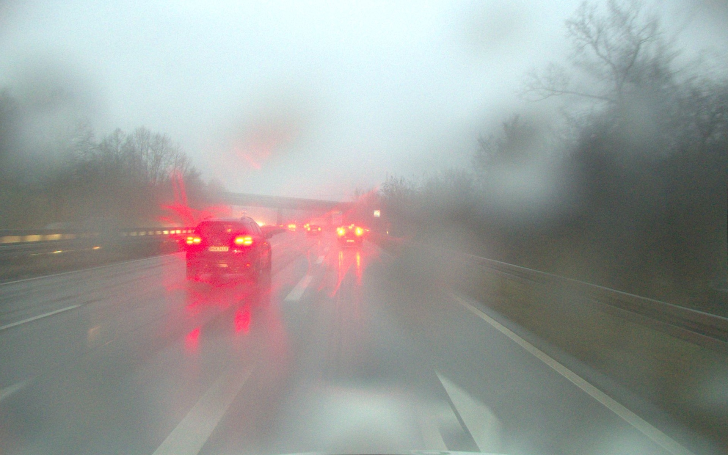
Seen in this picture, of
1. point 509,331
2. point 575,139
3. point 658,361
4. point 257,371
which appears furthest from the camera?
point 575,139

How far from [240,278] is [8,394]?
9080 millimetres

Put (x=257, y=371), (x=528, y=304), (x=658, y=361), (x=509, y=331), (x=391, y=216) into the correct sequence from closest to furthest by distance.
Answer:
(x=257, y=371), (x=658, y=361), (x=509, y=331), (x=528, y=304), (x=391, y=216)

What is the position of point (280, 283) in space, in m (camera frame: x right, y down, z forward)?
(-2.14, 1.36, 14.62)

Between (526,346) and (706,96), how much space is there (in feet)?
41.0

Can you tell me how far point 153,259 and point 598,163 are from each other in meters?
12.7

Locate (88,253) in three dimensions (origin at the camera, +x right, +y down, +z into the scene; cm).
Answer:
(-1056, 108, 2294)

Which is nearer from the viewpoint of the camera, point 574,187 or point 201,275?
point 201,275

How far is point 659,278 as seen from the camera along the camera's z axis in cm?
1950

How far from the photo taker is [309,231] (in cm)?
7008

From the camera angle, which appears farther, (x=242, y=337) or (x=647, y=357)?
(x=242, y=337)

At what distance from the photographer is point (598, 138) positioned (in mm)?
19465

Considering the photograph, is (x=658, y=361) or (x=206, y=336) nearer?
(x=658, y=361)

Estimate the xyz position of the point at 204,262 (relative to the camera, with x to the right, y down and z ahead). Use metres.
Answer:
(-3.88, 0.88, 14.38)

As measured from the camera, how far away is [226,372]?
20.7 ft

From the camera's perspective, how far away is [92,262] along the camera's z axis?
21.6 meters

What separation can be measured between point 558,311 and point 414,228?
53064mm

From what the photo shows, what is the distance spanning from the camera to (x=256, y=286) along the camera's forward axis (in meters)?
14.6

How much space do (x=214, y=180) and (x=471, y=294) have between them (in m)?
52.5

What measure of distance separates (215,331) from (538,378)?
975cm

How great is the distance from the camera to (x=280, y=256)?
47.7ft

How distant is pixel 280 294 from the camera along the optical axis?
1445cm

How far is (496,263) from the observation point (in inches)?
1477
